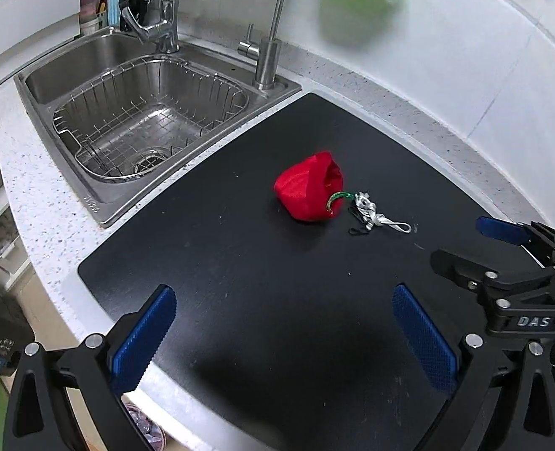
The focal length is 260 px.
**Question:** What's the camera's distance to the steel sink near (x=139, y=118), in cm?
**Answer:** Somewhere near 49.6 cm.

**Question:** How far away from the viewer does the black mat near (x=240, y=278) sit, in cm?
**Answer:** Looks like 22.4 cm.

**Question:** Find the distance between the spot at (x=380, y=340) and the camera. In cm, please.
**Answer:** 21.4 cm from the camera.

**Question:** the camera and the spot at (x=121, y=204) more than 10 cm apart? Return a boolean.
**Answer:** true

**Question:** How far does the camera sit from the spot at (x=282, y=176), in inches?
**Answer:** 10.0 in.

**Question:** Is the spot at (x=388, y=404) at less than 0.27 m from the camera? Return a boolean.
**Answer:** true

